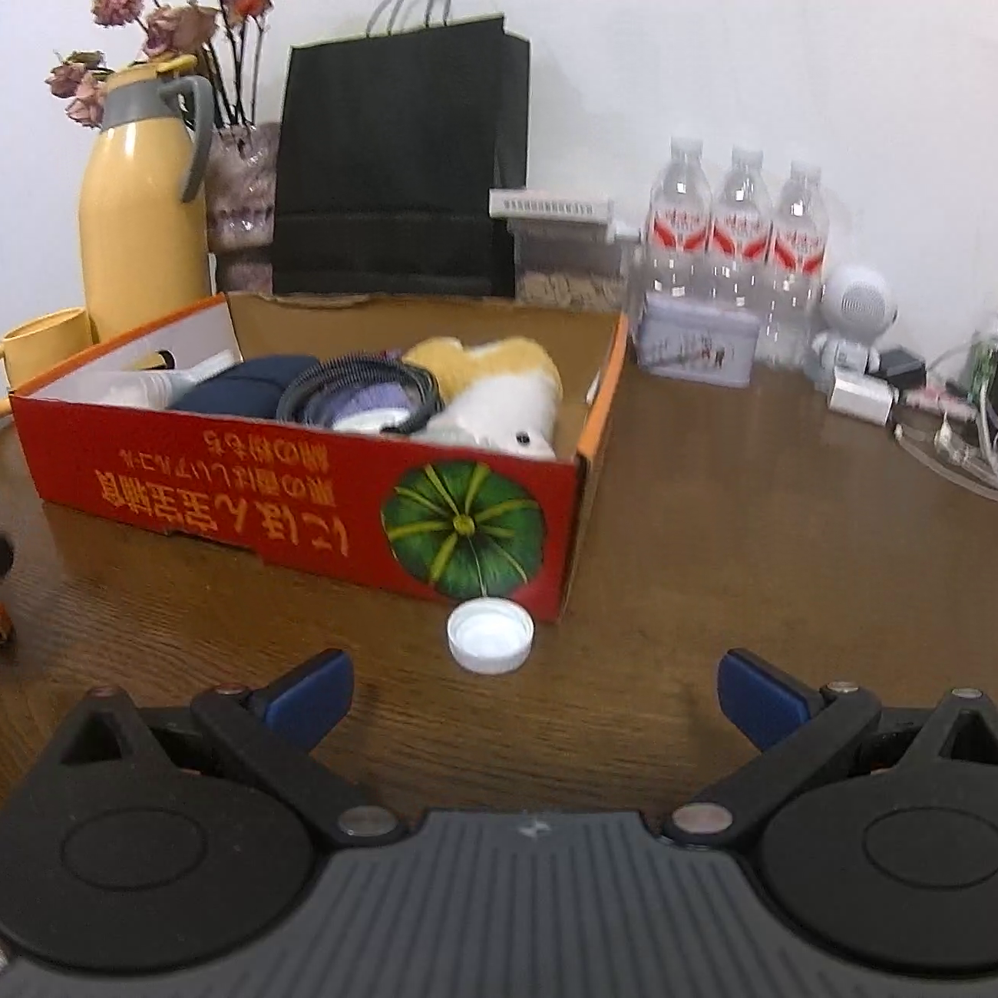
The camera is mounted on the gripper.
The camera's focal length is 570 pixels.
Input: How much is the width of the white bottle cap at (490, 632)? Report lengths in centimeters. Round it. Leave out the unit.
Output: 3
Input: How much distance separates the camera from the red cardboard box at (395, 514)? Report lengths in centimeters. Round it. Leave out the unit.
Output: 20
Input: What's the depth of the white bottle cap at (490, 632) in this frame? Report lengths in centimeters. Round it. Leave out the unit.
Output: 19
